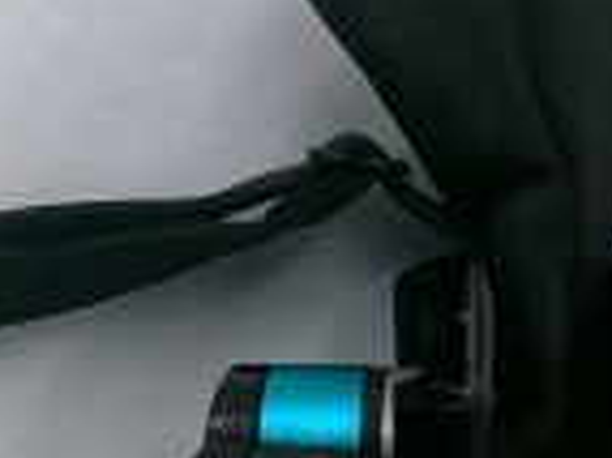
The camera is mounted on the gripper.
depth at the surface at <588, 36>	0.090m
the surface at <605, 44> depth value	0.090m
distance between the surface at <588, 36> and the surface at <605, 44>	0.002m
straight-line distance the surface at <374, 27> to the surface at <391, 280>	0.025m
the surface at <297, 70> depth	0.121m
